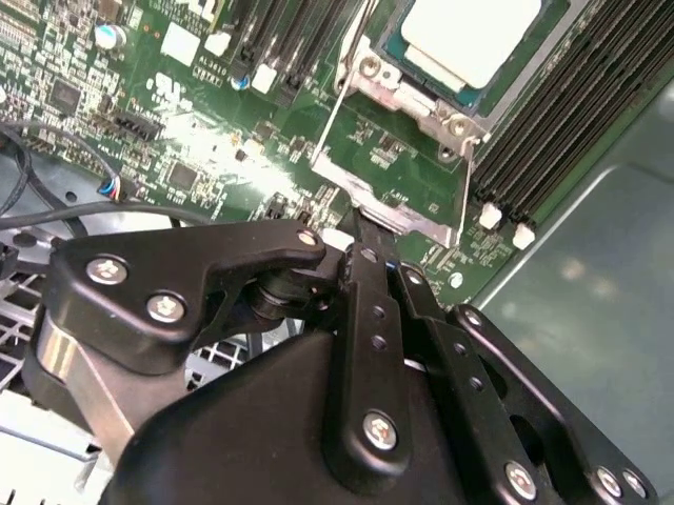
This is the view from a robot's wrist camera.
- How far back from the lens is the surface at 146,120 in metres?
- Approximately 0.188 m.
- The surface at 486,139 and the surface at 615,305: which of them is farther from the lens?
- It's the surface at 486,139.
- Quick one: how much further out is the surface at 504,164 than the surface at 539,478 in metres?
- Something like 0.127 m.
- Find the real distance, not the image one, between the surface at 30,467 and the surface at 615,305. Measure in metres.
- Around 0.244 m.
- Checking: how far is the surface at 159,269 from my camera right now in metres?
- 0.076 m, roughly.
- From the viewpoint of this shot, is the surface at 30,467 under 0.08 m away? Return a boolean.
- false
